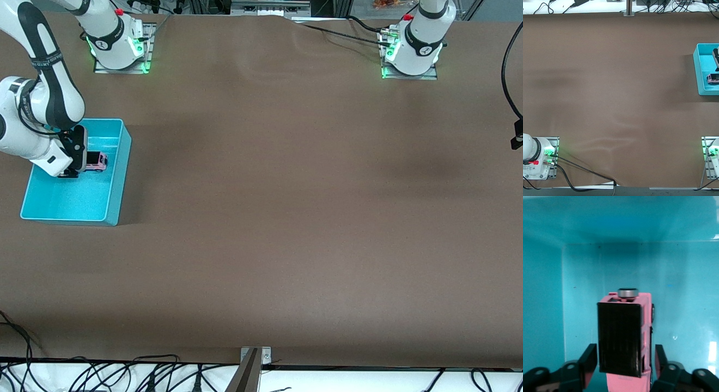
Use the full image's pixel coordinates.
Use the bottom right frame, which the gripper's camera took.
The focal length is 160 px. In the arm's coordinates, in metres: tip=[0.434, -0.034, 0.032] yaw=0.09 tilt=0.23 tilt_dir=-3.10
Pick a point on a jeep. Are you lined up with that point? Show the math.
Jeep: pixel (624, 339)
Where the gripper would land: (626, 352)
Gap right in the image ≈ 0.005 m
Gap up in the image ≈ 0.025 m
Image right, in the arm's axes = (cos(yaw), sin(yaw)) = (cos(0.09), sin(0.09)) = (0.996, 0.090)
Image up, in the arm's axes = (-sin(yaw), cos(yaw)) = (-0.090, 0.996)
Move = gap right × image right + gap up × image up = 0.005 × (0.996, 0.090) + 0.025 × (-0.090, 0.996) = (0.003, 0.025) m
New position = tip + move = (0.434, -0.034) + (0.003, 0.025) = (0.437, -0.009) m
Distance to move = √(0.003² + 0.025²) = 0.025 m
Lined up (within 0.02 m)? 0.025 ≥ 0.02, so no
